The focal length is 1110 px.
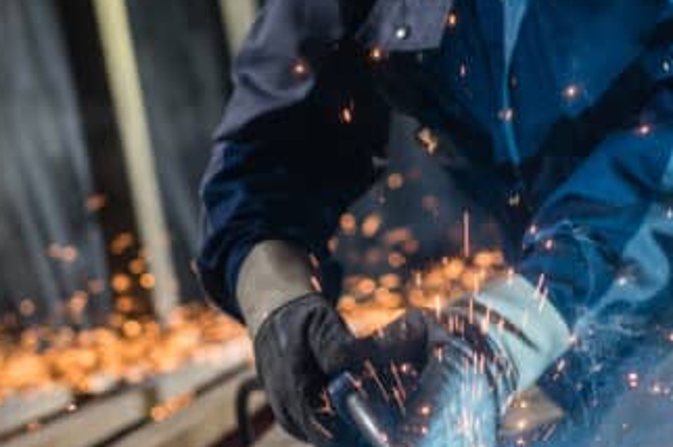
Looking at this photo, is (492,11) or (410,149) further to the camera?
(410,149)

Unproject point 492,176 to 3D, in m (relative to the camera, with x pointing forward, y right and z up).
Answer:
(1.58, 0.22, 0.06)

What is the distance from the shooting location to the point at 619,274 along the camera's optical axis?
1.23 metres

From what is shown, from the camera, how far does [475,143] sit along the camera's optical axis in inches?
60.6

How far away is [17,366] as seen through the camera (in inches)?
154

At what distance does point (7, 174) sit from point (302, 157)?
2.58m

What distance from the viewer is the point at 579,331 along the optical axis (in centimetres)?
132

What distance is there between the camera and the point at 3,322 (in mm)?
4561

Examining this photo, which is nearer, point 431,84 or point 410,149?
point 431,84

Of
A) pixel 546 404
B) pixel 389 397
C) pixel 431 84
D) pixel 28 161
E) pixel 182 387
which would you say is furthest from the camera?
pixel 28 161

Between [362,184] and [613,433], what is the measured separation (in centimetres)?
51

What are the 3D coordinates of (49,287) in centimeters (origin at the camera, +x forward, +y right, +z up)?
(436, -113, -25)

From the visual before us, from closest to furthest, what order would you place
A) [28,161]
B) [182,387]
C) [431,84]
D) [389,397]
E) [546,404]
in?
[389,397] < [431,84] < [546,404] < [182,387] < [28,161]

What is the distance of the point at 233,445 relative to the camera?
2.28 m

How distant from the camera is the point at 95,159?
2.70m

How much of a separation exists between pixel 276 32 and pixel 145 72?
1626 mm

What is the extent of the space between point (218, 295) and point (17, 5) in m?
2.40

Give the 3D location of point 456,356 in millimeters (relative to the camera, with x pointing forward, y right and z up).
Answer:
(1186, 128, -142)

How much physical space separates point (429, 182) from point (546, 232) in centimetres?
65

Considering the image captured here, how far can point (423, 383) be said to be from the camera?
45.8 inches

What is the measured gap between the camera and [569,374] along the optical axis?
1.43m

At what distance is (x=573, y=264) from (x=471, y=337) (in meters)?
0.15
